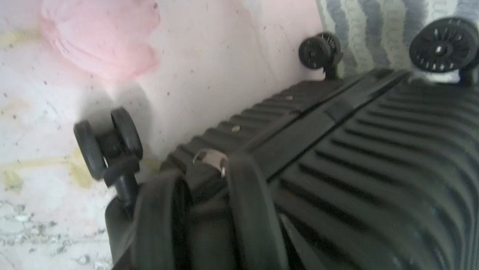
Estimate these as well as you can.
Question: Fingertips: closer than 9 centimetres to the zippers near (341, 109)?
Answer: no

